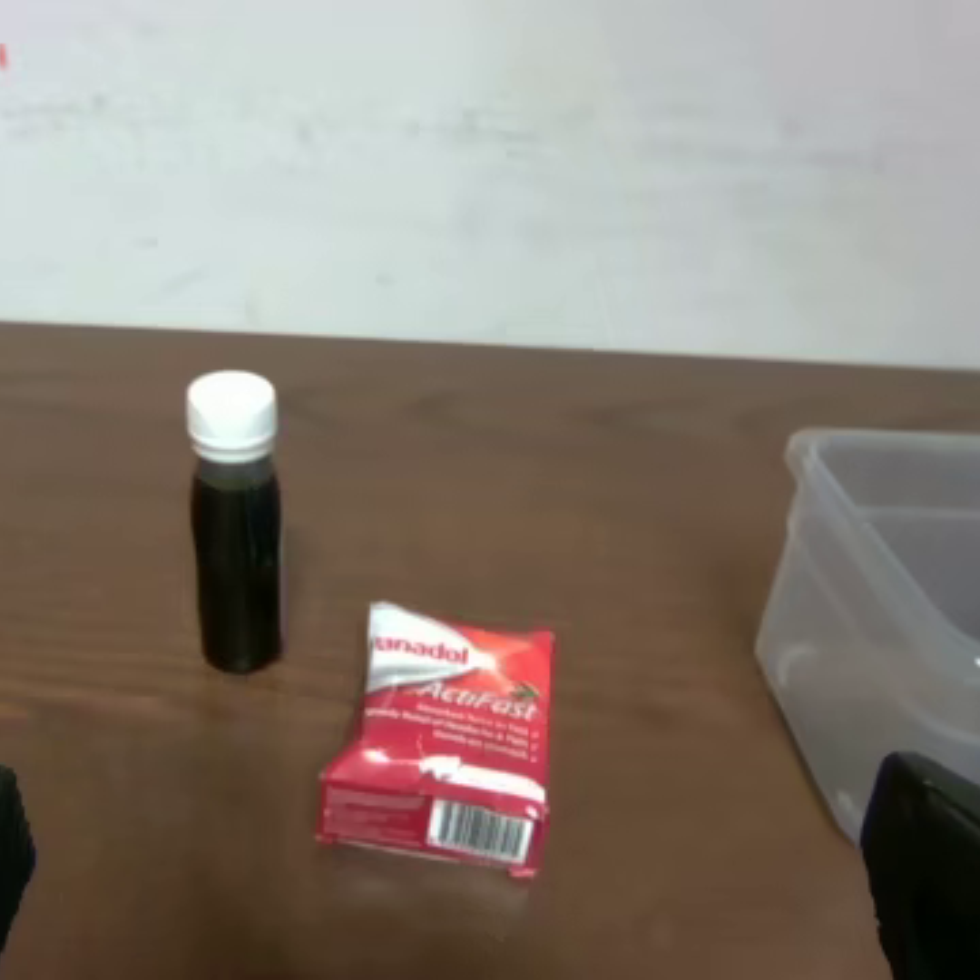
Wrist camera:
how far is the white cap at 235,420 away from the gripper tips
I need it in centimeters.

21.2 centimeters in a straight line.

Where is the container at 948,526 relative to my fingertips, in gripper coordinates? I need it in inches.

Measured from the fingertips in the gripper's own frame, the container at 948,526 lies 8.1 inches right, 3.7 inches down and 9.3 inches forward.

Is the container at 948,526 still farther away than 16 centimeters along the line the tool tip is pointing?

yep

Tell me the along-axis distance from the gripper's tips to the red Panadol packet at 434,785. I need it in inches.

5.1 inches ahead.

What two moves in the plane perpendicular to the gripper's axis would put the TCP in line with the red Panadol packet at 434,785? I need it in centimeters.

The gripper should go 0.3 centimeters right and 12.5 centimeters down.

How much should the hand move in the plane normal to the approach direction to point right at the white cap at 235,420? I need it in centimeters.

The sideways and vertical offset from the gripper's axis to the white cap at 235,420 is 6.2 centimeters left and 3.5 centimeters down.

